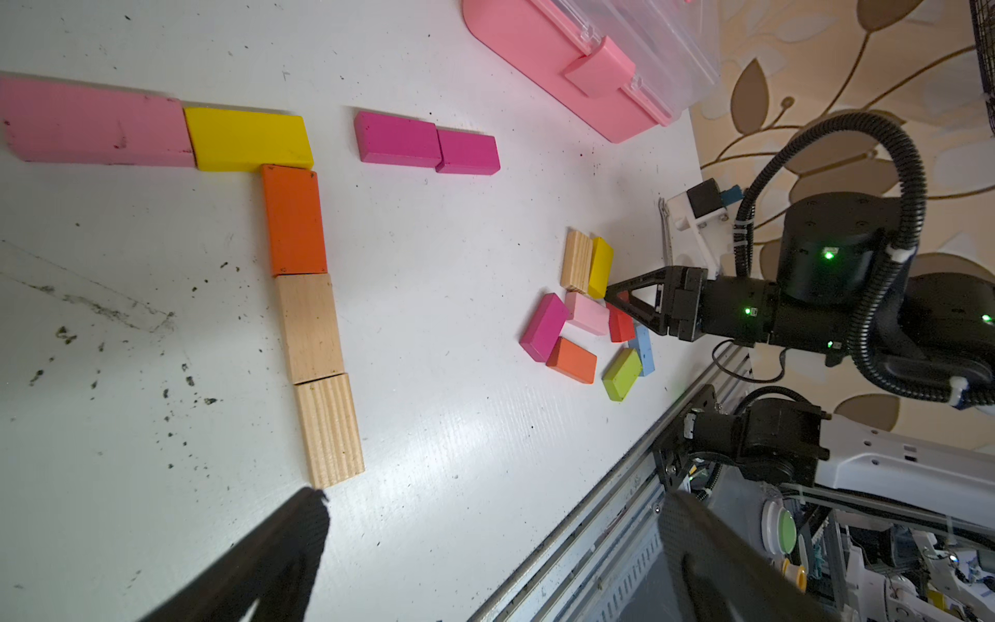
Question: Should the TCP slide left or right to align with the pale pink block at (84, 117)?
Answer: left

Question: Should the TCP slide left or right to align with the plain wooden block at (312, 346)?
Answer: left

Question: Should the TCP slide left or right to align with the yellow block at (240, 141)?
Answer: left

Question: Should the TCP slide left or right to align with the orange block at (295, 229)?
Answer: left

Question: I want to know how far the plain wooden block at (312, 346) is from the camera. Round it. Don't use digits.
Answer: twenty-one centimetres

Question: Report the distance the yellow block at (240, 141) lies ahead of the fingertips along the gripper's heading. Round it. Don't use digits.
Answer: fifteen centimetres

